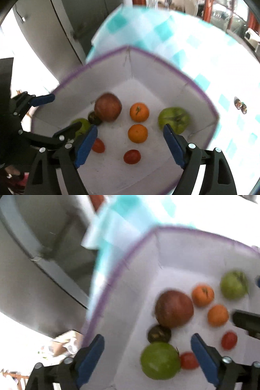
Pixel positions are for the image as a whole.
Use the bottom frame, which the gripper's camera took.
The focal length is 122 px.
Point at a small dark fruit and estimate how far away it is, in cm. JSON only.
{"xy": [159, 334], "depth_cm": 22.4}
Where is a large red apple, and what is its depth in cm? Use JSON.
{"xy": [173, 308], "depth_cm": 19.6}
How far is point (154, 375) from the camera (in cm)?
17.1
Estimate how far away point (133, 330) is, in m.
0.25
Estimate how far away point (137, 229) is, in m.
0.21
